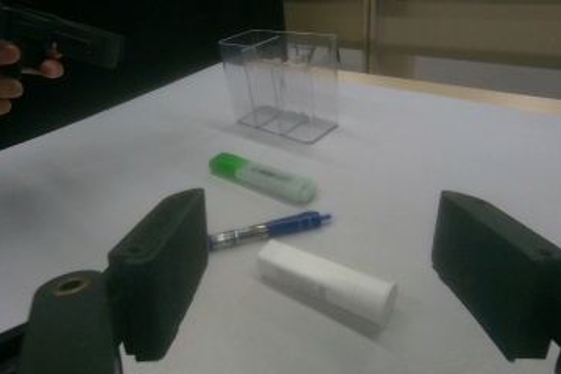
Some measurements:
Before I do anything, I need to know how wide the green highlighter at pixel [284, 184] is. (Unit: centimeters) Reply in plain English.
The physical width of the green highlighter at pixel [284, 184] comes out to 2.4 centimeters.

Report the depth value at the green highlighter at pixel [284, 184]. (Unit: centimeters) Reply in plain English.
Relative to the camera, the green highlighter at pixel [284, 184] sits at a depth of 29.9 centimeters.

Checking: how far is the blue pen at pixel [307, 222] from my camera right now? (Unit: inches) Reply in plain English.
In this image, the depth of the blue pen at pixel [307, 222] is roughly 10.5 inches.

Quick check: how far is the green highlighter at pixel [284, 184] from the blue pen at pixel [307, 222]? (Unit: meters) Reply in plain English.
The distance separating the green highlighter at pixel [284, 184] and the blue pen at pixel [307, 222] is roughly 0.048 meters.

